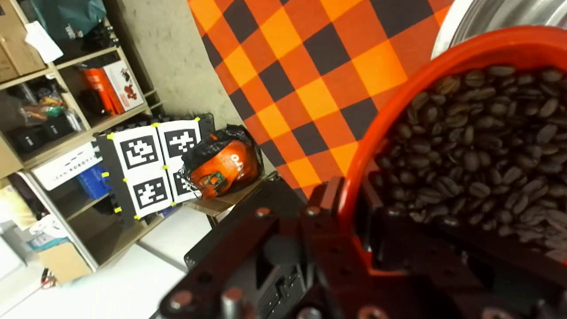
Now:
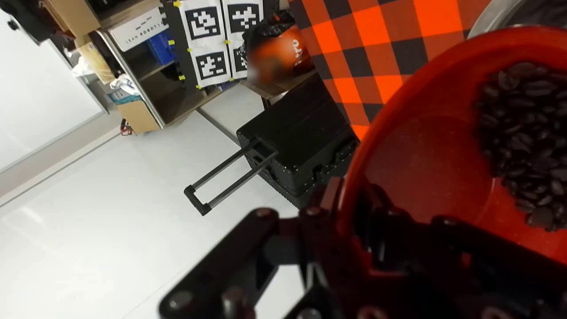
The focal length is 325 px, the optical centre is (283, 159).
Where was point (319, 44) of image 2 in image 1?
[265, 130]
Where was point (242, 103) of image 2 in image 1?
[187, 226]
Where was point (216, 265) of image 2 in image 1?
on the gripper
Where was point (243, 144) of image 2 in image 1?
hidden
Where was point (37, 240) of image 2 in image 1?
out of view
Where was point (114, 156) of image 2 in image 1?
[30, 318]
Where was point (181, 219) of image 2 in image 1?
out of view
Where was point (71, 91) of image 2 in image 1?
out of view
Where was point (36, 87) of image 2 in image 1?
out of view
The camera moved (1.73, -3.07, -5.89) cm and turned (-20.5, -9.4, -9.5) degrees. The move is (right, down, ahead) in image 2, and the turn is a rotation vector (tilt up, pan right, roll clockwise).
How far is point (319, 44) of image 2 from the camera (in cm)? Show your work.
Match in image 1: (265, 130)
Lens distortion: small
Without the rotation = (265, 130) rotated by (20.5, 9.4, 9.5) degrees = (336, 5)
Disparity in y = 5 - 44 = -39 px
Pixels from centre = 5 - 159 = -154 px
Depth = (focal length * move down - pixels from centre * move ahead) / disparity = (325 * (-3.07) - (-154) * (-5.89)) / (-39) = (-997.75 - 907.06) / (-39) = -1904.81 / (-39) = 48.8 cm
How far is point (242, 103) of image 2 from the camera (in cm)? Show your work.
Match in image 1: (187, 226)
Lens distortion: small
Without the rotation = (187, 226) rotated by (20.5, 9.4, 9.5) degrees = (243, 97)
Disparity in y = 97 - 103 = -6 px, too small to triangulate
Depth by eye: about 217.9 cm
